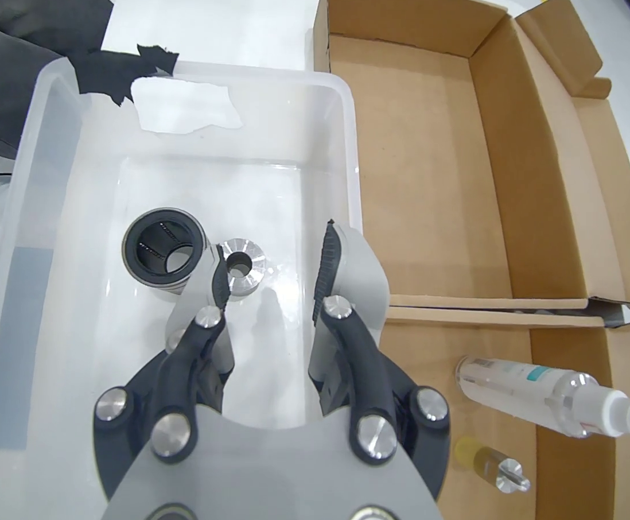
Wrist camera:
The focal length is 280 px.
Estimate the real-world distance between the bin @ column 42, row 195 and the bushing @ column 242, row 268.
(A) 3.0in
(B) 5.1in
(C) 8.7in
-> (B) 5.1in
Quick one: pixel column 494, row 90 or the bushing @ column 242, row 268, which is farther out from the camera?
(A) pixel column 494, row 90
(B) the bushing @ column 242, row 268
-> (A) pixel column 494, row 90
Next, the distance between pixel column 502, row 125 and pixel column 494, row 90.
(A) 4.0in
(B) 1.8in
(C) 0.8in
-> (B) 1.8in
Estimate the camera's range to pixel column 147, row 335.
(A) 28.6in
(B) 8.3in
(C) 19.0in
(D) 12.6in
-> (B) 8.3in
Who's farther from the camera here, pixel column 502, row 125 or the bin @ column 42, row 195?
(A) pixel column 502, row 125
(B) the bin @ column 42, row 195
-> (A) pixel column 502, row 125
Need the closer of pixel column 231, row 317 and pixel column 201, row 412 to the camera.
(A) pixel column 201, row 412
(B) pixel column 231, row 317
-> (A) pixel column 201, row 412
